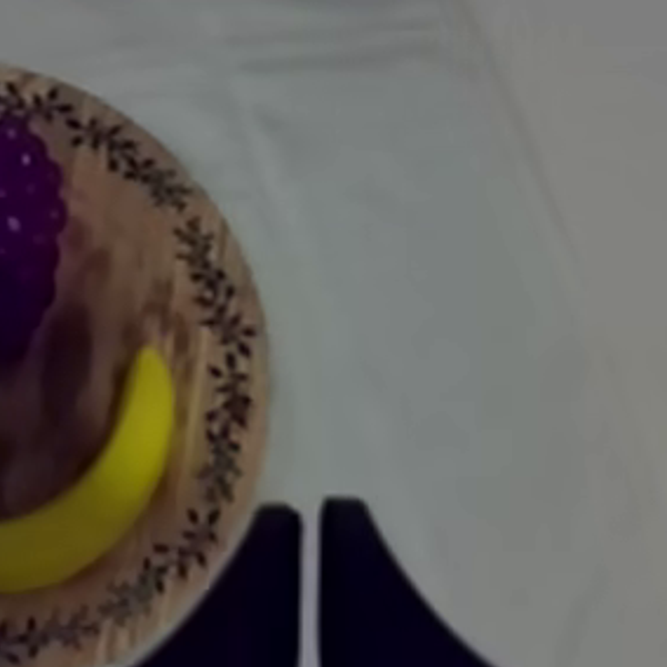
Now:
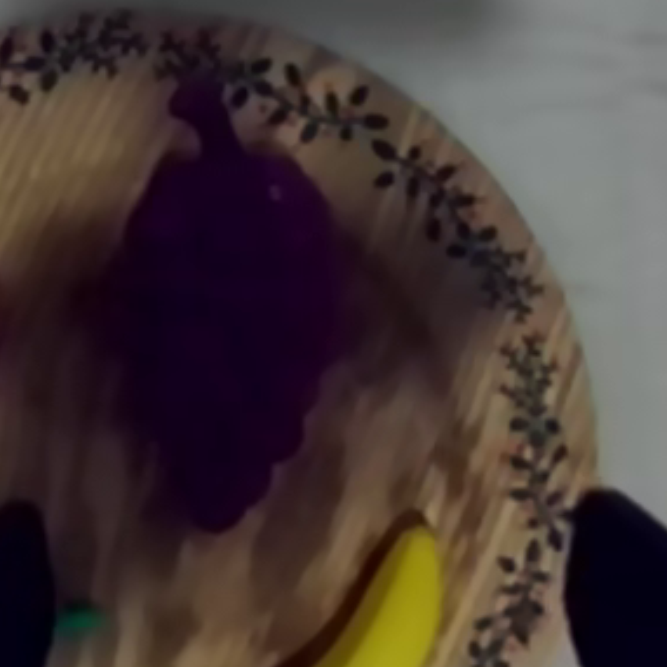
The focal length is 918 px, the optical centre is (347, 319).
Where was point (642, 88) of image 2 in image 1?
[234, 67]
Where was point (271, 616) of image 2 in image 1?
[62, 433]
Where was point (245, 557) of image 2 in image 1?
[37, 392]
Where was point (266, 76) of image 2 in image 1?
out of view
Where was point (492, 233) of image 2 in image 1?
[150, 162]
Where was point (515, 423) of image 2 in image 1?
[194, 276]
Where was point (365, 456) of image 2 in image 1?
[100, 312]
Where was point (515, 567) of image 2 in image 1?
[221, 372]
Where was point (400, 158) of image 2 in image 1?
[84, 127]
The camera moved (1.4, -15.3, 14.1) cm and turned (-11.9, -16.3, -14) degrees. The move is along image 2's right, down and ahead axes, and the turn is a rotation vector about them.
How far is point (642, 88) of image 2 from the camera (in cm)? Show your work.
In image 1: (234, 67)
Lens distortion: too large to triangulate
Depth: about 31.8 cm
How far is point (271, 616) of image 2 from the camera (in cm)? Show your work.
In image 1: (62, 433)
Lens distortion: too large to triangulate
Depth: about 29.4 cm
